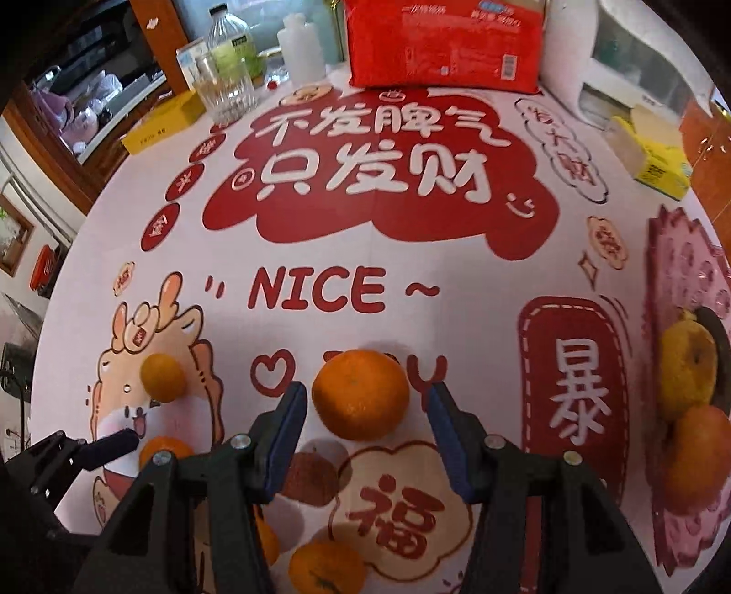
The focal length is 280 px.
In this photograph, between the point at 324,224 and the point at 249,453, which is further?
the point at 324,224

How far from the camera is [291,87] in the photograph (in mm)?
315

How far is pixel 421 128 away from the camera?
0.767ft

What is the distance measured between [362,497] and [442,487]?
0.142 feet

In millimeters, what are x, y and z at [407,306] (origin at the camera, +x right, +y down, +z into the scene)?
(24, -5, 165)

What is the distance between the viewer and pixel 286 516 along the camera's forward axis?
12.4 cm

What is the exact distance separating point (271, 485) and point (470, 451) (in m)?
0.061

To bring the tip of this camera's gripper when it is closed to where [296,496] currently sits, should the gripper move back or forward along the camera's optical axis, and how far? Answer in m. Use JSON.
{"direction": "back", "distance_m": 0.019}

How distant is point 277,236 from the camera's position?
0.638 feet

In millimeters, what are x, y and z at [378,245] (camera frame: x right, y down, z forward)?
(8, -46, 183)

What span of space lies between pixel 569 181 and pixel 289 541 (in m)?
0.367

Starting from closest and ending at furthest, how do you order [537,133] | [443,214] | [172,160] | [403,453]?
[403,453]
[443,214]
[537,133]
[172,160]

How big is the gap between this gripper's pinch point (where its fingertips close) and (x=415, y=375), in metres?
0.033

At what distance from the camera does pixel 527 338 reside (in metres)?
0.150

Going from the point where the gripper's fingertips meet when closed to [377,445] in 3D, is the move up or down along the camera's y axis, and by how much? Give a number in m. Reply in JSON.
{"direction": "down", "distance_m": 0.033}

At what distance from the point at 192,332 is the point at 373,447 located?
145 millimetres

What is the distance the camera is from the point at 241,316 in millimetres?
173

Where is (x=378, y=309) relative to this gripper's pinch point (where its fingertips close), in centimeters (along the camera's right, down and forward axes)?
(0.6, -4.0, 3.6)

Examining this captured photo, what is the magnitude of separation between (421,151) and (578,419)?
24.4cm

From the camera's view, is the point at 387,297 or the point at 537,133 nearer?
the point at 387,297

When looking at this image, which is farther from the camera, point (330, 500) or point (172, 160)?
point (172, 160)

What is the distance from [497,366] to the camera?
14.6 centimetres

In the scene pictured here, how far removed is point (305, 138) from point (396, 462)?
11.60 inches

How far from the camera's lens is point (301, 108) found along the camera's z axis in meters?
0.276

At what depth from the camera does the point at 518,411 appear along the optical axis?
0.442 ft

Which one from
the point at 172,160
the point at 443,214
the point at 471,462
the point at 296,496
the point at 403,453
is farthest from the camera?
the point at 172,160

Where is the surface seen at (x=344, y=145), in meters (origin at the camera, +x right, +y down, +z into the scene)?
(-0.021, -0.162, 0.231)
